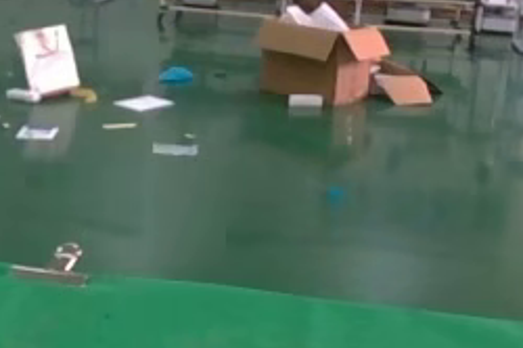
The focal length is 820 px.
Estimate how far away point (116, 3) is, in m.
5.428
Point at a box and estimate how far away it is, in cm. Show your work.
Pixel: (304, 57)
Edge pixels: (262, 57), (370, 67)
Size in pixels = √((370 − 262)² + (67 − 57)²) = 108 px
Actual size ≈ 52.4 cm
Distance from the camera = focal length × actual size / size in pixels = 820 × 52.4 / 108 = 397.9 cm
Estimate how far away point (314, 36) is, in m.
3.846
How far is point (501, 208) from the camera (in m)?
2.666
